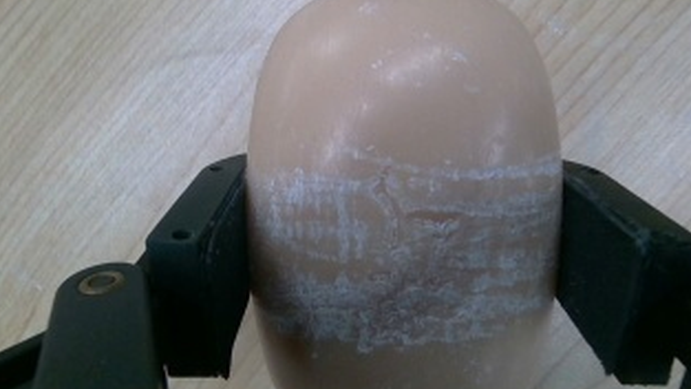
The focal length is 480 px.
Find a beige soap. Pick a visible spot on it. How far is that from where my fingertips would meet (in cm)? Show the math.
Where the fingertips would meet: pixel (391, 192), depth: about 11.2 cm
Beige soap: pixel (405, 144), depth: about 6.5 cm
Forward = object depth - fingertip depth = 6.5 - 11.2 = -4.7 cm
Right of the fingertips: about -0.2 cm
Down from the fingertips: about -0.7 cm
Distance = sqrt(forward^2 + right^2 + down^2) = sqrt((-4.7)^2 + (-0.2)^2 + (-0.7)^2) = 4.8 cm
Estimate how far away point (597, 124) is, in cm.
13.0
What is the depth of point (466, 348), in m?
0.07
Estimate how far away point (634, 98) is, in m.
0.13
